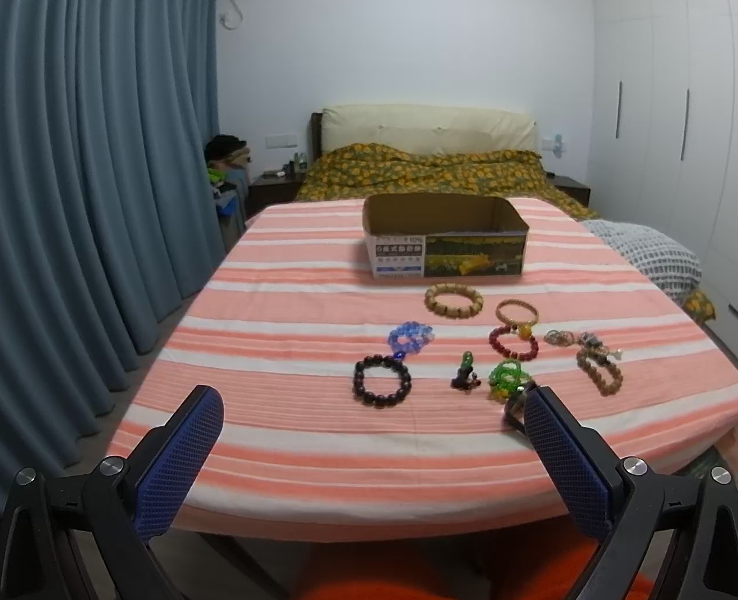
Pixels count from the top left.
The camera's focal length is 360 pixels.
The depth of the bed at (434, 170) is 7.6 ft.
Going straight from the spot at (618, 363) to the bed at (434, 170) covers 7.0 ft.
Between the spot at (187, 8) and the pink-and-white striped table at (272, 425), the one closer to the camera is the pink-and-white striped table at (272, 425).
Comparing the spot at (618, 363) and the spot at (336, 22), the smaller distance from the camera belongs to the spot at (618, 363).
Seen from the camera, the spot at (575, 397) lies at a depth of 1.2 ft.
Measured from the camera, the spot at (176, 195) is 5.7 ft away.
